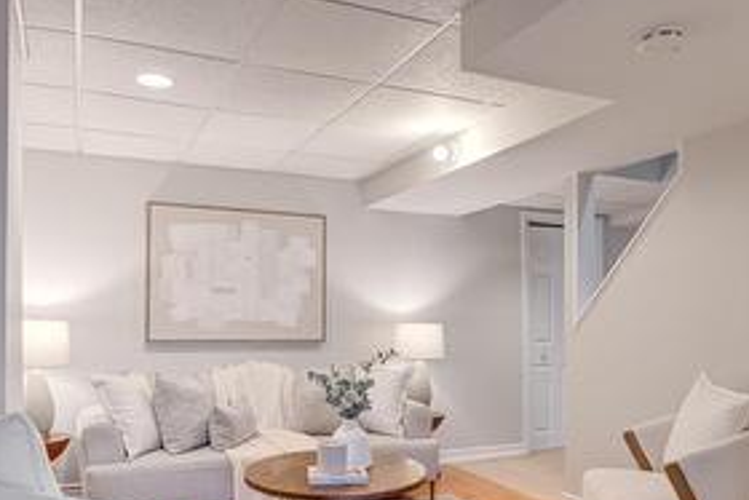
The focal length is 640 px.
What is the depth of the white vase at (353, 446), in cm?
310.0
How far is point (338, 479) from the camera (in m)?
2.93
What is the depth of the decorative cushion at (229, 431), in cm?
402.7
